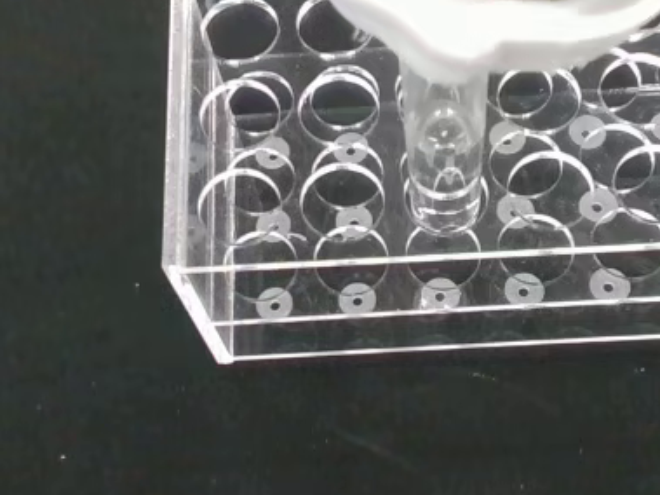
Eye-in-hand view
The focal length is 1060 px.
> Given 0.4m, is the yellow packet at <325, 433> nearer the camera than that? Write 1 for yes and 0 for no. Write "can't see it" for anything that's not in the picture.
can't see it
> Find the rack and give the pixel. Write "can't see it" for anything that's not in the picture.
<538, 201>
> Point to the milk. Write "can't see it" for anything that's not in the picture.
can't see it
